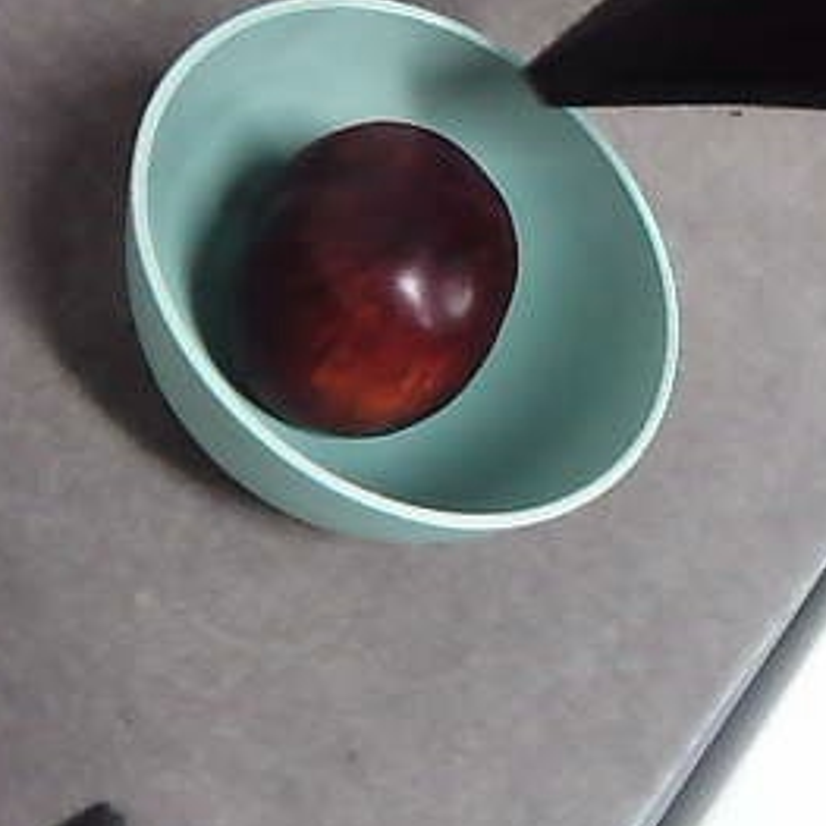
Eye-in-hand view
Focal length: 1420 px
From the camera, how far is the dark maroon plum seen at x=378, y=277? 11.1 in
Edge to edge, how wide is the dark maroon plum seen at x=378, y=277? 2.1 in
